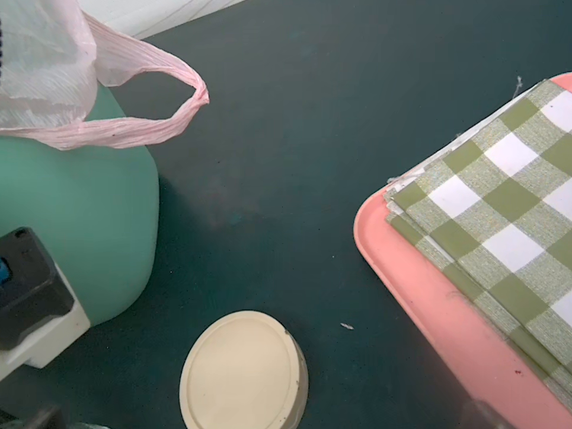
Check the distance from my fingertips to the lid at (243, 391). Roughly 160 mm.
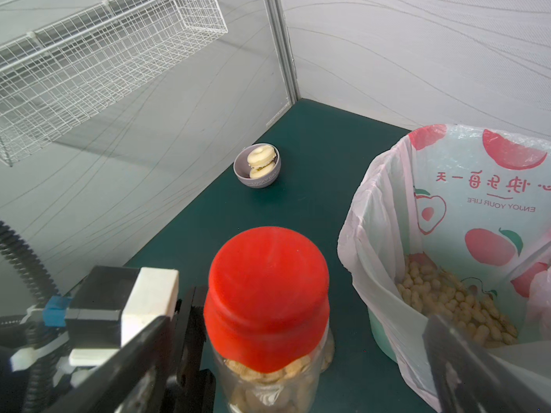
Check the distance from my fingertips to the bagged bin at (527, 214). Roughly 326 mm.
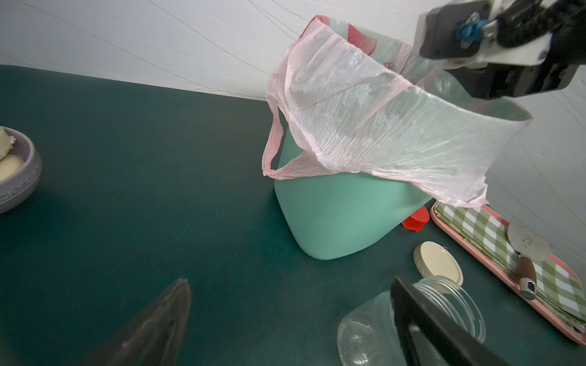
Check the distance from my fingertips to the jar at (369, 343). Roughly 250 mm.
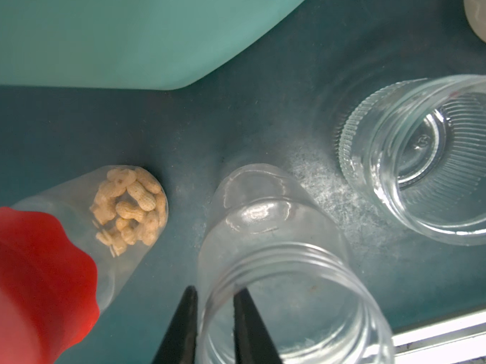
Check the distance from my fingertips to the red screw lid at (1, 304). Roughly 76 mm.
